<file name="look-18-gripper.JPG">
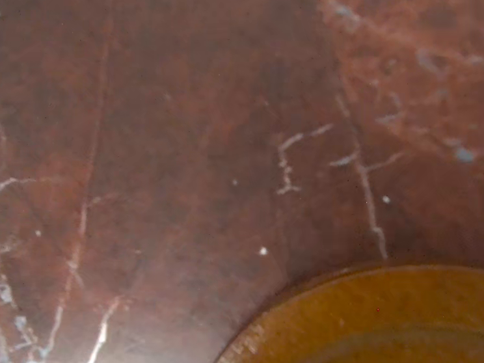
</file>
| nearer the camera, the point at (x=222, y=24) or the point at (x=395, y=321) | point at (x=395, y=321) |
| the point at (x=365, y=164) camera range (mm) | 92 |
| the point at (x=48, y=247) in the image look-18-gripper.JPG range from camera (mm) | 110 |
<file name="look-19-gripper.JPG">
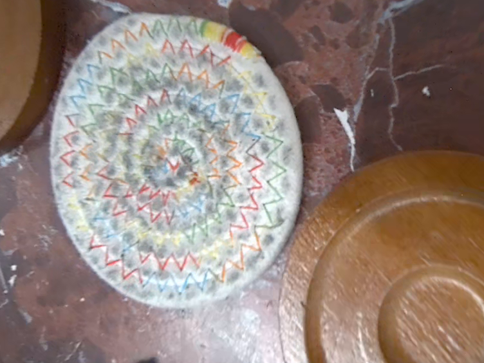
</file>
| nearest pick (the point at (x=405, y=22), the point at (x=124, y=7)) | point at (x=405, y=22) |
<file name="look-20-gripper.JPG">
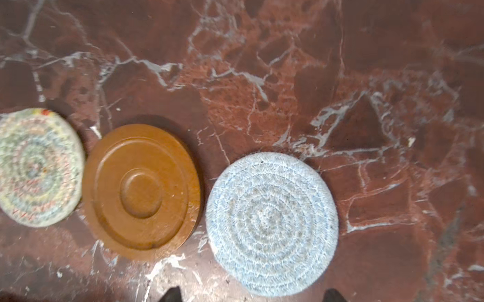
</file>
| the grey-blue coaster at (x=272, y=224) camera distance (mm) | 179 |
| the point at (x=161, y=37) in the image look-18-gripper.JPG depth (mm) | 103 |
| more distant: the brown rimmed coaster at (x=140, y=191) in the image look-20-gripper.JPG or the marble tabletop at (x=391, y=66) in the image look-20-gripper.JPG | brown rimmed coaster |
